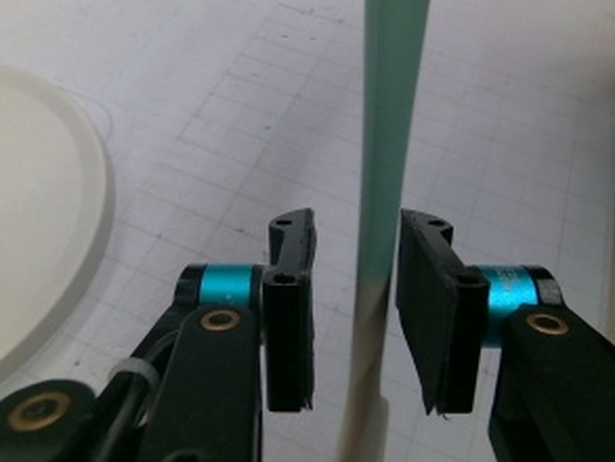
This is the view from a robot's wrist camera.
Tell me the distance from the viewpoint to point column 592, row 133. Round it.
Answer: 27cm.
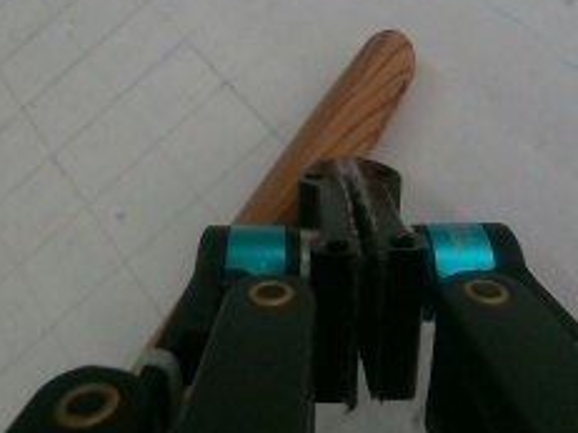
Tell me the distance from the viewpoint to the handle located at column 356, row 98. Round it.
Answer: 10cm.
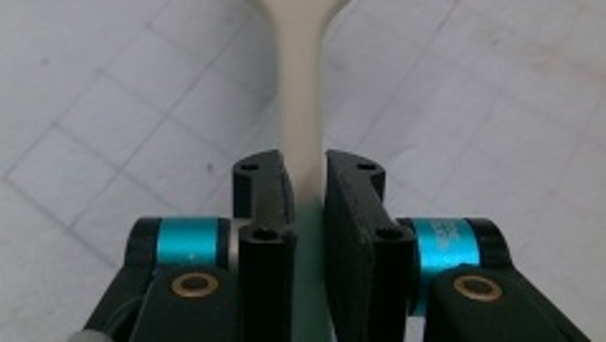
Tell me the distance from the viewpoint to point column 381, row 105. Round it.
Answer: 15cm.
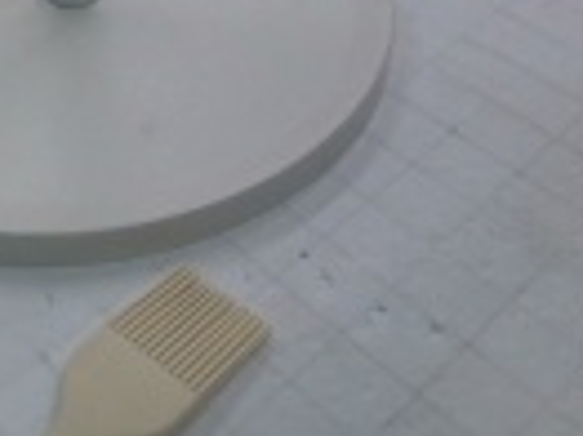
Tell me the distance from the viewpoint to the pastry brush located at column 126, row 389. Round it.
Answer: 22cm.
